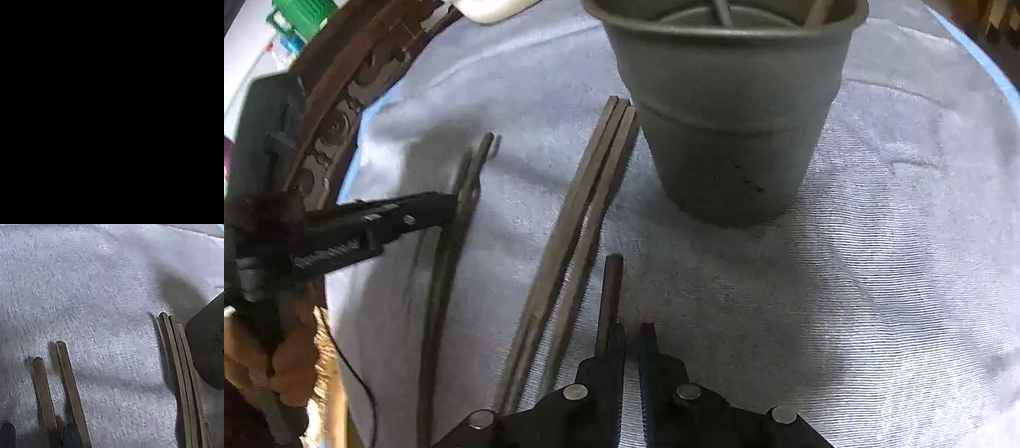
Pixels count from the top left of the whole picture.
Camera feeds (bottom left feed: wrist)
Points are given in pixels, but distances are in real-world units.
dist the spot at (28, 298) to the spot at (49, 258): 4.8 centimeters.
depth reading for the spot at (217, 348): 18.7 centimeters.
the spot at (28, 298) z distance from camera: 16.0 centimeters.
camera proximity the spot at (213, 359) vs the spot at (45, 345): The spot at (45, 345).
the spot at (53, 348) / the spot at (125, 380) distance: 5.3 centimeters.
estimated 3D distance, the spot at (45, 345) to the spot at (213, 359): 13.7 centimeters.
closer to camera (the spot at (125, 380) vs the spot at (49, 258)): The spot at (125, 380).
